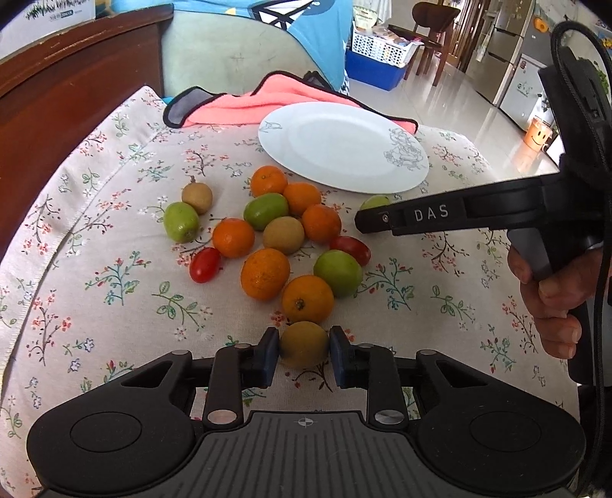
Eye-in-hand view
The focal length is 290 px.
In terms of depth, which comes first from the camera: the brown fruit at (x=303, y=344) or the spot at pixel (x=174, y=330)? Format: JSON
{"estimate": "brown fruit at (x=303, y=344)"}
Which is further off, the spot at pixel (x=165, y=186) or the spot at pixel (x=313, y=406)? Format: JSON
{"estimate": "spot at pixel (x=165, y=186)"}
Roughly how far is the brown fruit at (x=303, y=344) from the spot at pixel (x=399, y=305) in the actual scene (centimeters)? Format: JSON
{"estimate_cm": 9.3}
